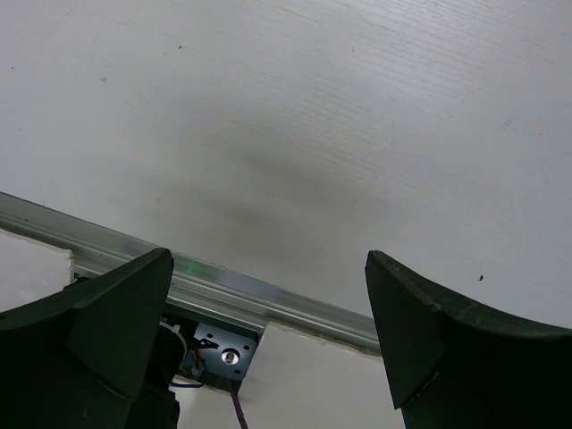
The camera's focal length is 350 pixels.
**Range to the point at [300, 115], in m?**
0.26 m

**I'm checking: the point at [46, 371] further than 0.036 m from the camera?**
Yes

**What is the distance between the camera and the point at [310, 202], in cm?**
29 cm

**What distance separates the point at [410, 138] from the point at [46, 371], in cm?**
25 cm

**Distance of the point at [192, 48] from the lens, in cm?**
25 cm

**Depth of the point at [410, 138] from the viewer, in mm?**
260 mm

